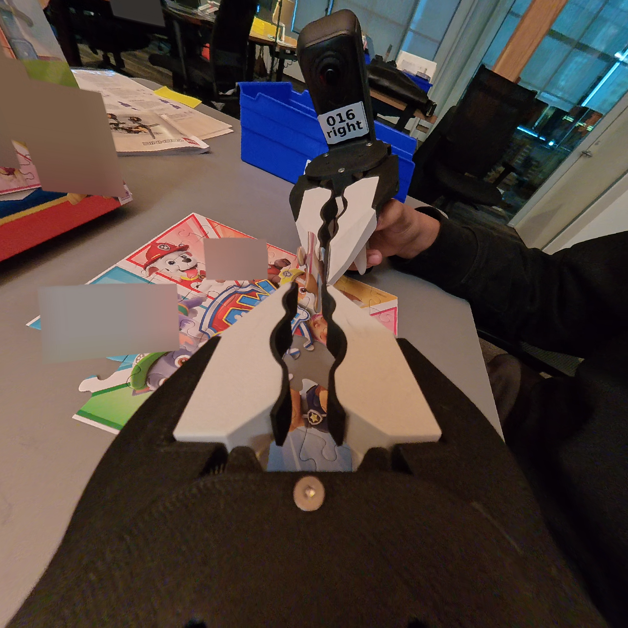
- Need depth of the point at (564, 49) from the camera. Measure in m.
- Its depth is about 3.54 m.
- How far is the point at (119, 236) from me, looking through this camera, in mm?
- Looks like 249 mm.
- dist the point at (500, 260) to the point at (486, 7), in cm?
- About 706 cm, straight-line.
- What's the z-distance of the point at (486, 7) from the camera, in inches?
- That's 175 in.
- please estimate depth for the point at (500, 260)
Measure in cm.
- It's about 34 cm away.
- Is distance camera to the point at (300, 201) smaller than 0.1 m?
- no
